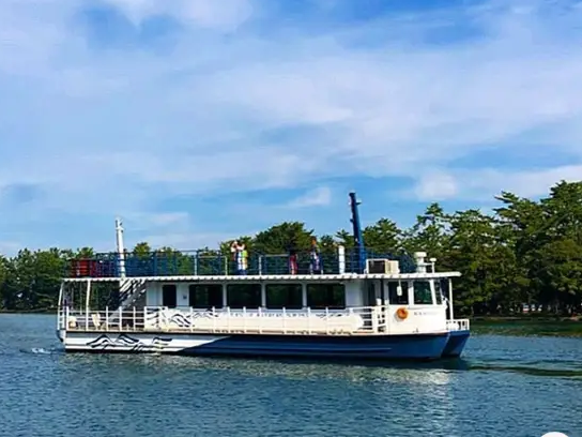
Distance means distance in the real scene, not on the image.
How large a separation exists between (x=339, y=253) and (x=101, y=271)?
501 inches

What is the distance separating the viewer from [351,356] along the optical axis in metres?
37.2

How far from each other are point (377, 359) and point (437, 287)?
12.4 feet

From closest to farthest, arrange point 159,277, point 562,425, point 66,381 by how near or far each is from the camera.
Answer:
point 562,425, point 66,381, point 159,277

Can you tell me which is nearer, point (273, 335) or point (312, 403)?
point (312, 403)

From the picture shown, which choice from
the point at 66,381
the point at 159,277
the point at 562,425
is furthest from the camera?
the point at 159,277

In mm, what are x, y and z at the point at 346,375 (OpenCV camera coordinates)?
(2003, 5696, 33951)

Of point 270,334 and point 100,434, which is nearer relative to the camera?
point 100,434

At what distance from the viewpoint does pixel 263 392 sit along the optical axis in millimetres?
30087

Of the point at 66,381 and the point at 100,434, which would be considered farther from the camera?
the point at 66,381

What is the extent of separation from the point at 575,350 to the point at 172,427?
2805cm

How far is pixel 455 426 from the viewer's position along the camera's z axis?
2421cm

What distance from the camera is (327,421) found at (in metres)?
25.1

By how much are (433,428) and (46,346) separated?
35734 millimetres

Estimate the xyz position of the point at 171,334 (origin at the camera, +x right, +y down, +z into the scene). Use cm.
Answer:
(-527, 512, 4116)

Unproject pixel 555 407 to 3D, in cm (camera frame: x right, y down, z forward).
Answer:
(761, 542, 2686)

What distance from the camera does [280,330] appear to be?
129 feet

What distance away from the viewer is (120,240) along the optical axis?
4660 cm

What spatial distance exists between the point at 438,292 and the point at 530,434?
14.8 m

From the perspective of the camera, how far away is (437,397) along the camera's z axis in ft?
94.3

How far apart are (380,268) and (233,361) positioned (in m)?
7.27

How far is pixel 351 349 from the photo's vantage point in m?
37.2

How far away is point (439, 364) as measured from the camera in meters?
36.6
